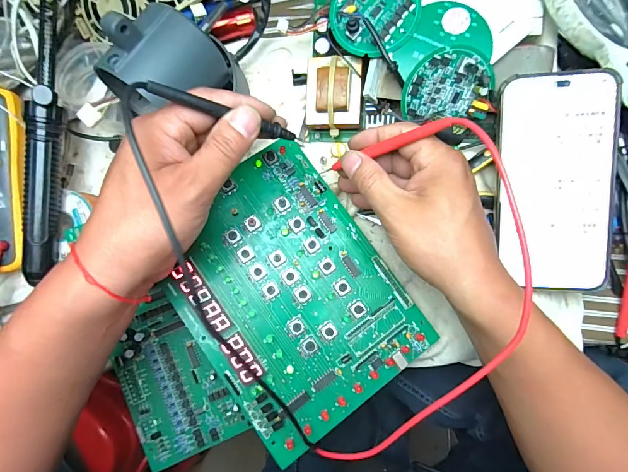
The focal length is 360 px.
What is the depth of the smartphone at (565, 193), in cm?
27.0
